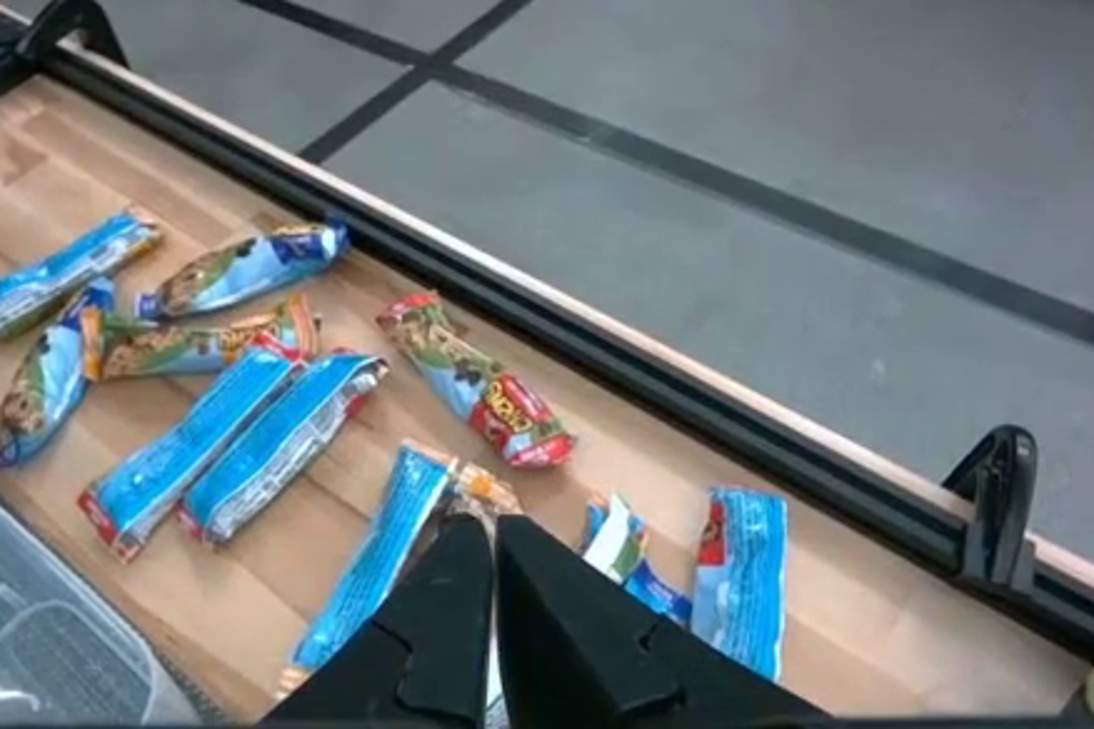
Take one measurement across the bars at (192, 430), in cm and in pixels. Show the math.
Physical size ≈ 11.9 cm
Edges: (100, 533), (263, 351)
Apparent size = √((263 - 100)² + (533 - 351)²) = 244 px
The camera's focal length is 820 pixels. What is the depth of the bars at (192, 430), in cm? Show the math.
Distance = focal length × physical size / apparent size = 820 × 11.9 / 244 = 40.0 cm
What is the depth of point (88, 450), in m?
0.428
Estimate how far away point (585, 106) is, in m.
1.931
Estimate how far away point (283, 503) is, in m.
0.398
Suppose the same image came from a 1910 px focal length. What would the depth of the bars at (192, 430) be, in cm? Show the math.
Distance = focal length × physical size / apparent size = 1910 × 11.9 / 244 = 93.2 cm
